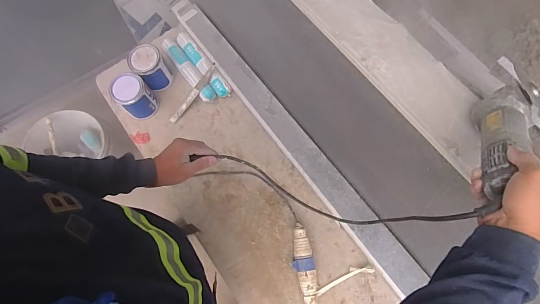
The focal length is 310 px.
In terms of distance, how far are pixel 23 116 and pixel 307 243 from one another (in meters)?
1.310

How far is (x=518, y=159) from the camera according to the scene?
1.209ft

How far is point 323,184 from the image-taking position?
2.940ft

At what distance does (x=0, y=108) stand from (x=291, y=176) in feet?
4.195

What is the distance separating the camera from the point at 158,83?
1.029m

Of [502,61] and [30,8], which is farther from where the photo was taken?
[30,8]

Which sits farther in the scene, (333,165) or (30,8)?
(30,8)

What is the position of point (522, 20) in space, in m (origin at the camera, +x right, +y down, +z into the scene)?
(0.568, -0.296, 0.704)

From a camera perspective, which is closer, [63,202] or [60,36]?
[63,202]

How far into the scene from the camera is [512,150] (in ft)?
1.241

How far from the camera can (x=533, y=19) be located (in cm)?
69.6

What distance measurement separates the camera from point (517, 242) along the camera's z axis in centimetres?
31.2

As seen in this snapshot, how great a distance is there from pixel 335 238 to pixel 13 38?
1435 millimetres

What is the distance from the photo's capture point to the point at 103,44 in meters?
1.285

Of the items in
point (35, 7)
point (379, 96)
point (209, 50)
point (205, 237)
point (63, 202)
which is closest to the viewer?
point (63, 202)

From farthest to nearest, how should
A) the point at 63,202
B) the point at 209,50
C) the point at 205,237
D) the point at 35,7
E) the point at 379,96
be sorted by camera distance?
the point at 35,7 > the point at 209,50 > the point at 205,237 > the point at 379,96 > the point at 63,202

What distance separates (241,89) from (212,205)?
376 millimetres

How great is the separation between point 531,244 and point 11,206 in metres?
0.469

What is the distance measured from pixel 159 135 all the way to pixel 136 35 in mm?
518

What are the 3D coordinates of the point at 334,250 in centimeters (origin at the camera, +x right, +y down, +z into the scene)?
(18.3, 27.9, 88.2)

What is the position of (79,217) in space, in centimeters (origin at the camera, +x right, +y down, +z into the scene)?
(-17.1, 5.9, 28.1)

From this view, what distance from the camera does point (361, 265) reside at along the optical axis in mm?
858

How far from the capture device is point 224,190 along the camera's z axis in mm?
938
